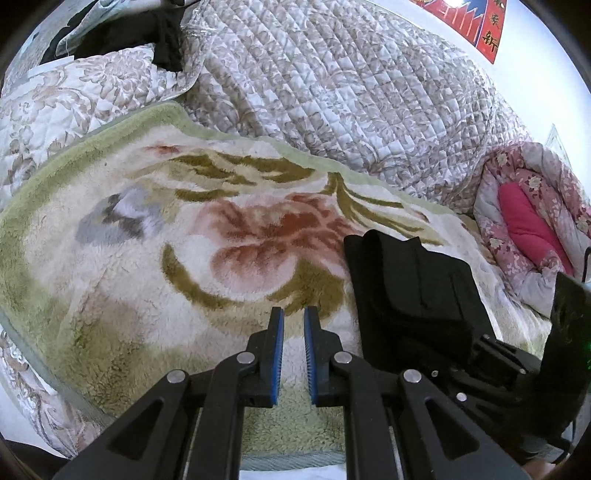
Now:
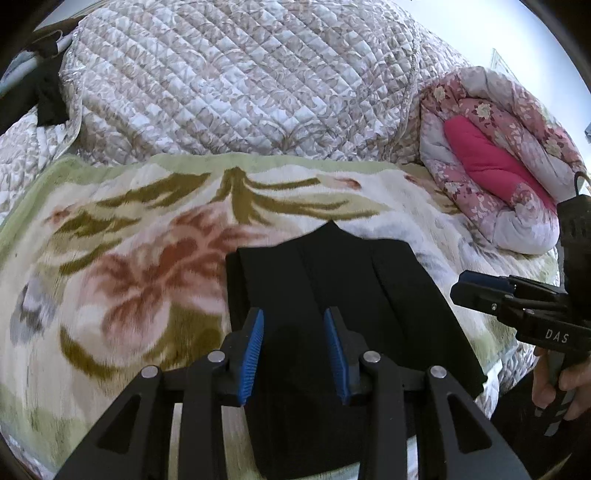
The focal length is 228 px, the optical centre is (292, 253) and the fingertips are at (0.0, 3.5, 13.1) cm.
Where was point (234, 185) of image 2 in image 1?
[338, 187]
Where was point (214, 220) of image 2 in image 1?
[328, 208]
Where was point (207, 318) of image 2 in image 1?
[333, 279]
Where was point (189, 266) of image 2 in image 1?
[315, 234]
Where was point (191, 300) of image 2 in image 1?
[320, 260]
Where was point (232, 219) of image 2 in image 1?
[340, 212]
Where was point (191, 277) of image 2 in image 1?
[318, 243]
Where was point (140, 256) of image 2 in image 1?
[256, 213]
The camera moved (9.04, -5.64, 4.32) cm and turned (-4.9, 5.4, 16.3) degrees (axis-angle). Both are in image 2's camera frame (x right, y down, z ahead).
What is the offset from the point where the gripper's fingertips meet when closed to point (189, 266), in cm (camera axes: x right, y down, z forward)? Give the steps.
Same point in image 1: (315, 234)
Lens distortion: too large to triangulate
Estimated depth ≈ 20.3 cm
Right of the camera ≈ -9.8 cm
Down from the camera ≈ 1.2 cm
From the fingertips = (right, down, depth) − fingertips = (-9.8, 1.2, 20.3) − (0.0, 3.5, 13.1) = (-9.8, -2.3, 7.2) cm
Would closing now pinch that exact spot? no
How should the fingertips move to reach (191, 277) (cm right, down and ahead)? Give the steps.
Same point in image 1: (318, 243)
Lens distortion: too large to triangulate
Estimated depth ≈ 19.5 cm
Right of the camera ≈ -9.3 cm
Down from the camera ≈ 2.1 cm
From the fingertips = (right, down, depth) − fingertips = (-9.3, 2.1, 19.5) − (0.0, 3.5, 13.1) = (-9.3, -1.4, 6.4) cm
Would closing now pinch that exact spot? no
